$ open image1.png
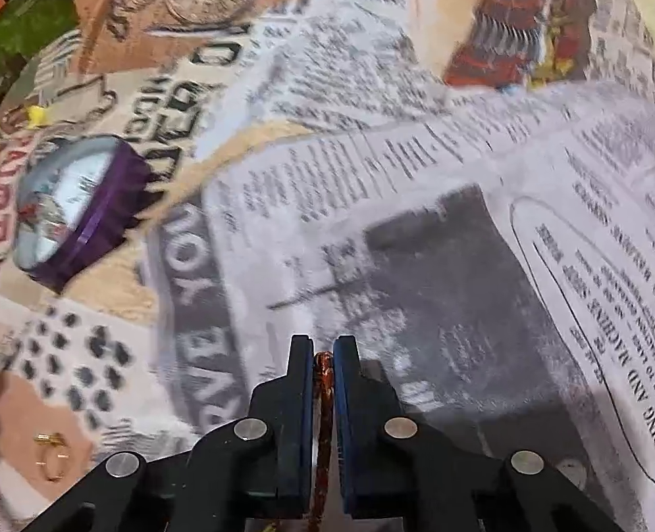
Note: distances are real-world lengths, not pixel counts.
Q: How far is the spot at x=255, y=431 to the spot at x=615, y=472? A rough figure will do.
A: 5 inches
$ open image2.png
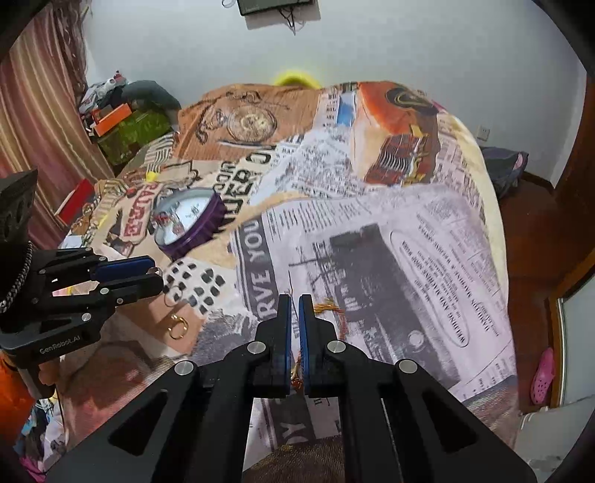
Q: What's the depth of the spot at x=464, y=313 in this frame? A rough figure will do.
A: 6 inches
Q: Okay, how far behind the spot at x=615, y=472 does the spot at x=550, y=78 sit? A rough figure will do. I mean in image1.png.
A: 5 inches
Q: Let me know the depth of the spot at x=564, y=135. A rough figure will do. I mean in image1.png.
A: 7 inches
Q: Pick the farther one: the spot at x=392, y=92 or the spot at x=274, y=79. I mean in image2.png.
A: the spot at x=274, y=79
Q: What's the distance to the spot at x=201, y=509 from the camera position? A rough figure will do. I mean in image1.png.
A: 2 inches
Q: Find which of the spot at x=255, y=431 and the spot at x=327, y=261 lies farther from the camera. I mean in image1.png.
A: the spot at x=327, y=261
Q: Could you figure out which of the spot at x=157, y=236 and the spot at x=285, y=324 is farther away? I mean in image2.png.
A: the spot at x=157, y=236
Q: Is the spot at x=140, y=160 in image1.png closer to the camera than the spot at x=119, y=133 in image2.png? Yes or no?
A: yes
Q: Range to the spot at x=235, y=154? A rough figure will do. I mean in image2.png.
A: 20 inches
